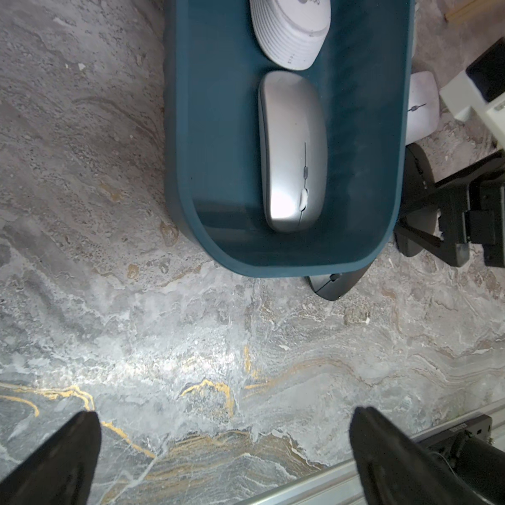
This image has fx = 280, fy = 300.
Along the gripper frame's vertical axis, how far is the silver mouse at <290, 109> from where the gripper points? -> up 0.086 metres
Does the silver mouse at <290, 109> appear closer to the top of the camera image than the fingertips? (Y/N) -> Y
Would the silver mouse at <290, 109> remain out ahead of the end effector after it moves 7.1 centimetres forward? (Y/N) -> Y
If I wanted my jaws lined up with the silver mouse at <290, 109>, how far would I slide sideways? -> right 0.045 metres
